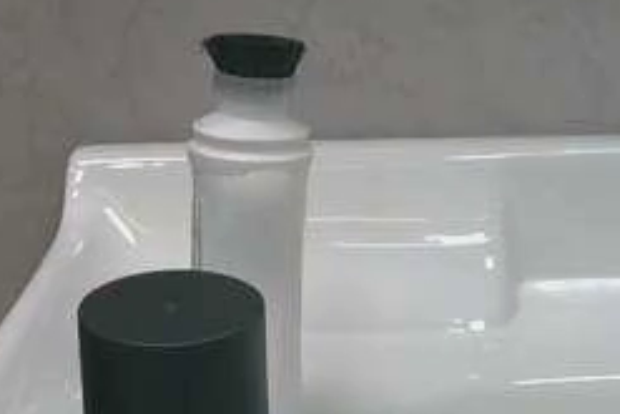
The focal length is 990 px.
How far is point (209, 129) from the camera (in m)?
0.30
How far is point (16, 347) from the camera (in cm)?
34.2
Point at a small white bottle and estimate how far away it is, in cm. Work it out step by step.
Position in the image: (249, 151)
Edges: (195, 233), (303, 238)
Span in the image = √((303 − 195)² + (238 − 233)²) = 108 px
True span ≈ 3.5 cm
Distance = focal length × true span ÷ span in the image = 990 × 3.5 ÷ 108 = 32.1 cm
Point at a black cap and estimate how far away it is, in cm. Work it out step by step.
Position in the image: (171, 339)
Edges: (83, 379), (263, 373)
Span in the image = √((263 − 83)² + (379 − 373)²) = 180 px
True span ≈ 3.2 cm
Distance = focal length × true span ÷ span in the image = 990 × 3.2 ÷ 180 = 17.6 cm
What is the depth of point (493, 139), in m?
0.47
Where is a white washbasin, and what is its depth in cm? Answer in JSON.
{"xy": [613, 307], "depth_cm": 43.9}
